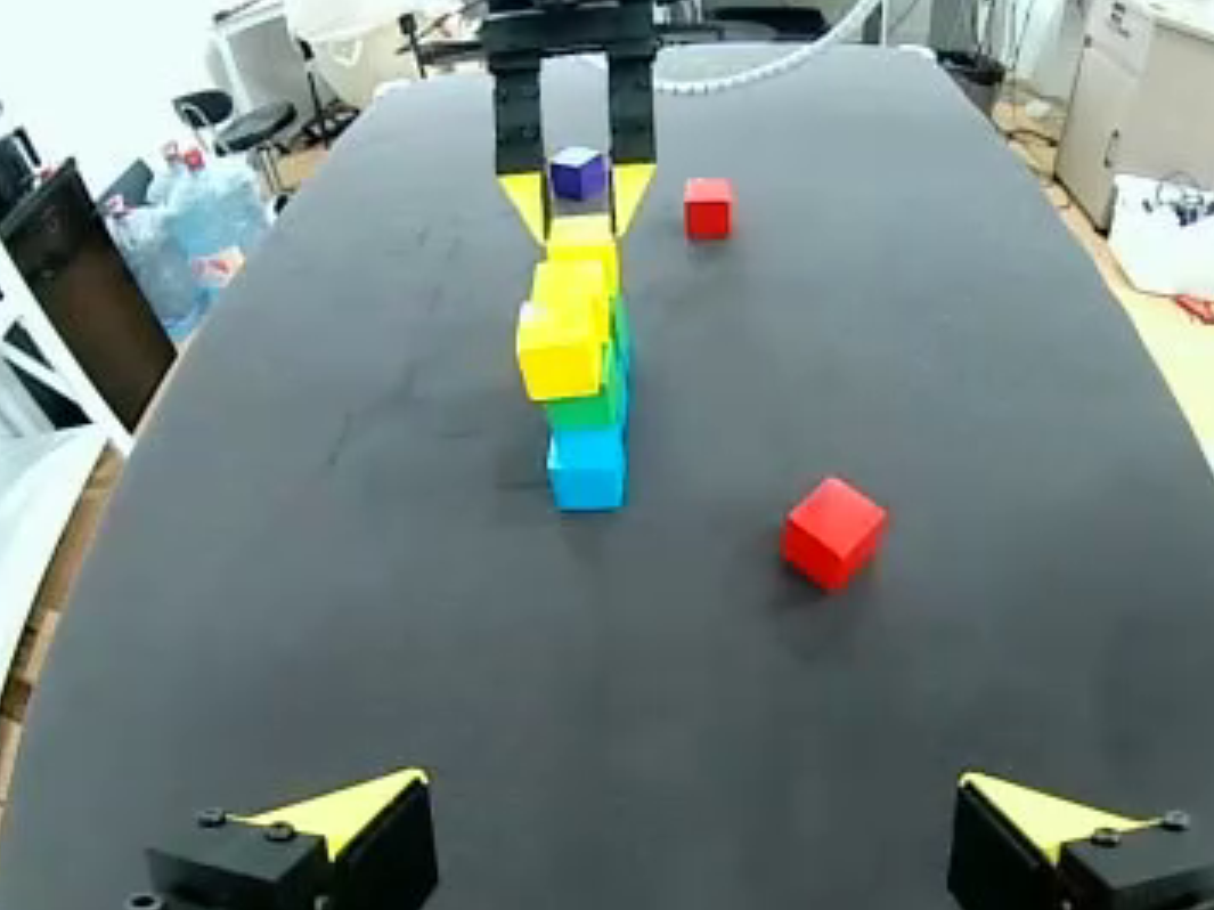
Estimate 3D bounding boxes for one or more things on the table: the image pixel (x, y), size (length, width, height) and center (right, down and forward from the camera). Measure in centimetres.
1. red cube: [832, 531], [3.6, 3.4, 2.7], [9.6, 3.6, 29.3] cm
2. blue cube: [586, 466], [3.1, 2.3, 3.2], [-0.9, 0.9, 33.3] cm

